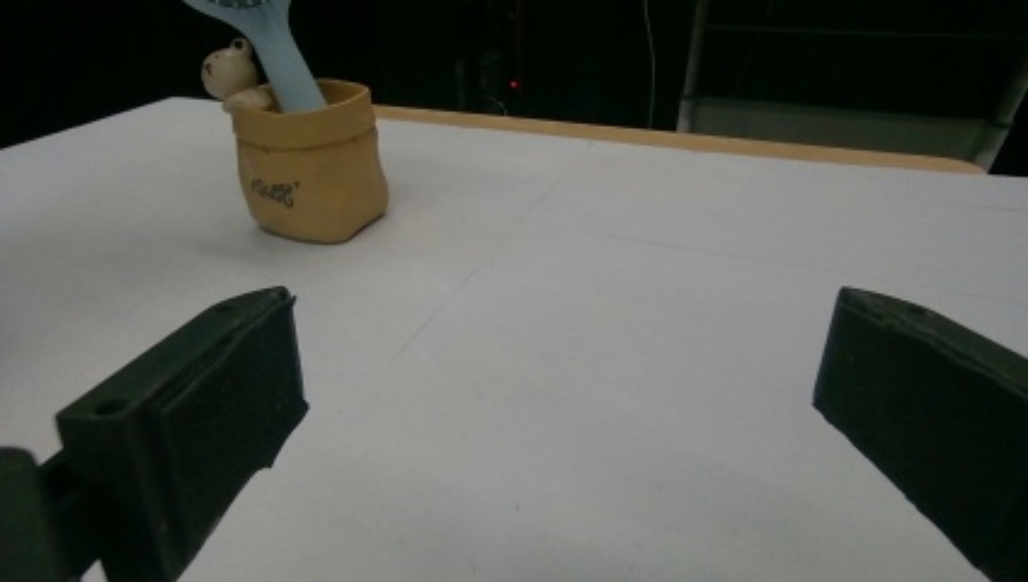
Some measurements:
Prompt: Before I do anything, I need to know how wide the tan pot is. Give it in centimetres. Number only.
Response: 7.7

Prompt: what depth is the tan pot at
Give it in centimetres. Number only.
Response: 28.1

